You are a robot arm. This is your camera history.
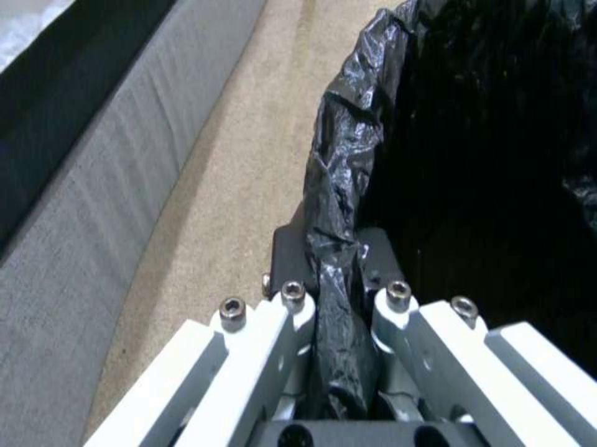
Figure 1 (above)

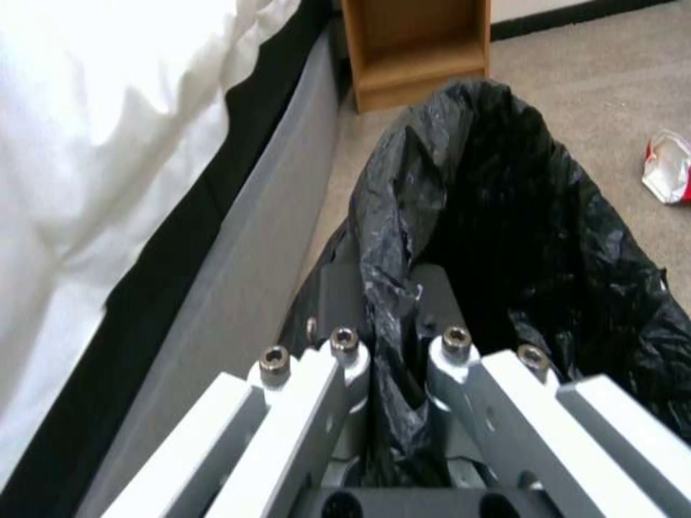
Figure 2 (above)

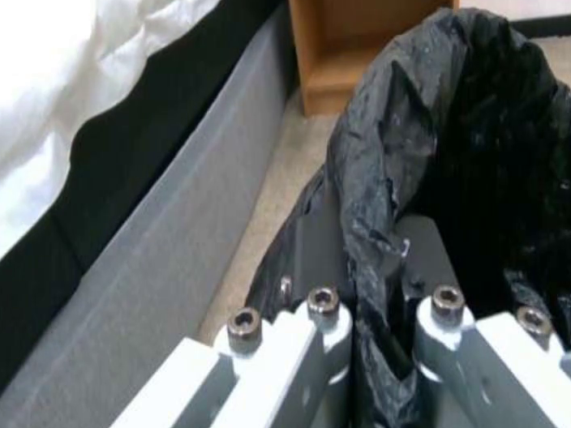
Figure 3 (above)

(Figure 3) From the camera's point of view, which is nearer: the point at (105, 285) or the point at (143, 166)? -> The point at (105, 285).
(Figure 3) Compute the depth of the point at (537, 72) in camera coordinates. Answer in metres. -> About 0.177 metres.
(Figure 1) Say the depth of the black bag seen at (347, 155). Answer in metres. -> About 0.124 metres.
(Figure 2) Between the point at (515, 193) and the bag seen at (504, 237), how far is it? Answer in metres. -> About 0.021 metres.
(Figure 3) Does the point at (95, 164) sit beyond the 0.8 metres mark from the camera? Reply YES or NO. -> NO.
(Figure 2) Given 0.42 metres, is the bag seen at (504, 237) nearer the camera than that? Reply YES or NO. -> YES.
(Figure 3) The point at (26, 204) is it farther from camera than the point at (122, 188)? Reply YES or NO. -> NO.
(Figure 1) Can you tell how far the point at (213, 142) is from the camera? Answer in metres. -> About 0.616 metres.
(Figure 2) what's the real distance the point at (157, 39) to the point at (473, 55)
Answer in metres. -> About 0.959 metres.
